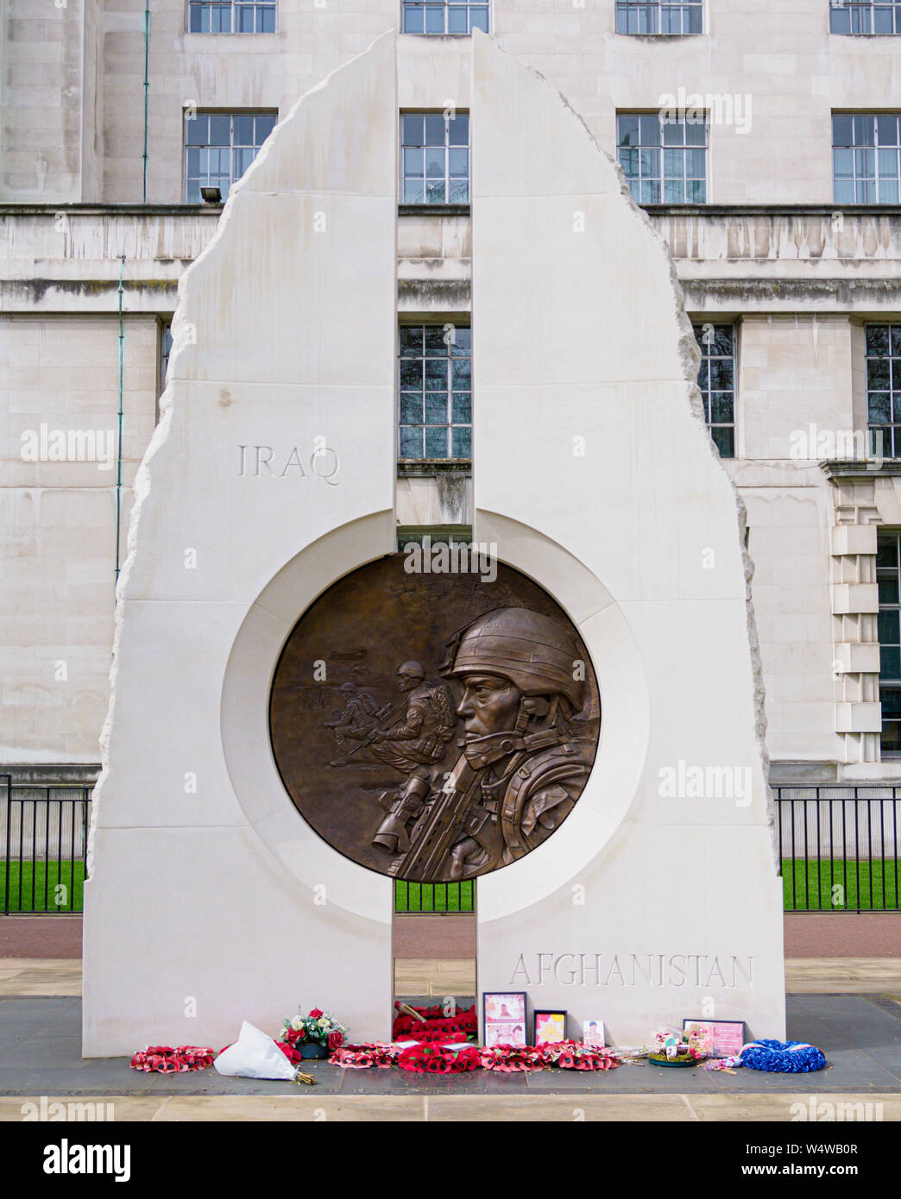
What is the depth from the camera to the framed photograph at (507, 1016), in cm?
835.2
